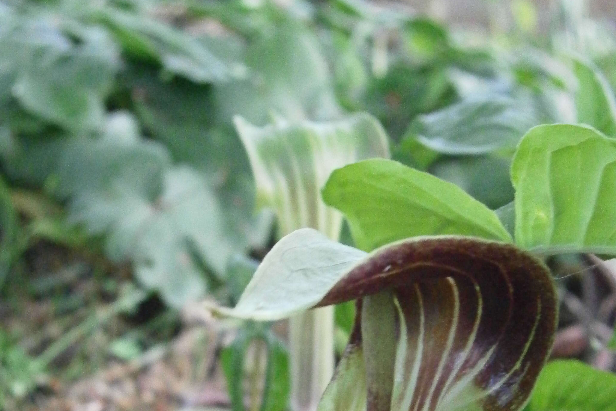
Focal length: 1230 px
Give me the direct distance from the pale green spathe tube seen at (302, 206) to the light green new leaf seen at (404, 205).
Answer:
approximately 9.5 cm
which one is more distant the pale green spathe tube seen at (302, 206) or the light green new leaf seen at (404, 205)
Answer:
the pale green spathe tube
